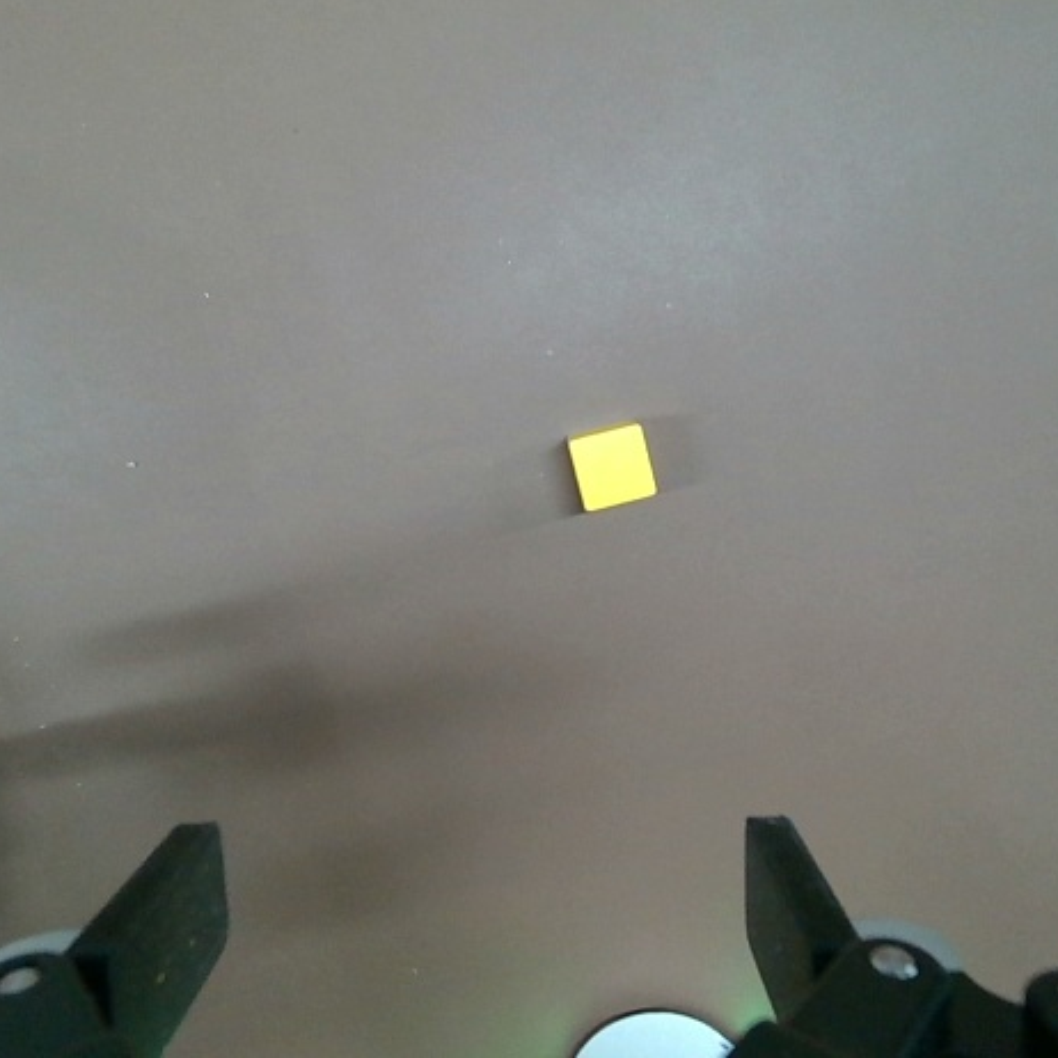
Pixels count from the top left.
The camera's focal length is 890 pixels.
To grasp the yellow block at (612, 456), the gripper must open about 2.0 inches.
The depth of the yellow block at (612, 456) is 23.8 inches.
